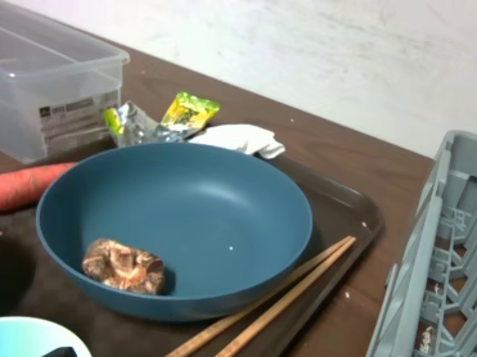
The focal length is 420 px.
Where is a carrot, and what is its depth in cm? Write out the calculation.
Location: (8, 191)
Endpoints: (22, 169), (29, 204)
Size in the image = sqrt((29 - 22)^2 + (204 - 169)^2) = 36 px
Physical size ≈ 3.0 cm
Depth = focal length * physical size / size in the image = 420 * 3.0 / 36 = 35.0 cm
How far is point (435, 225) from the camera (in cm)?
27.3
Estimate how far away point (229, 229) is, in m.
0.38
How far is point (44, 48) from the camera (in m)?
0.49
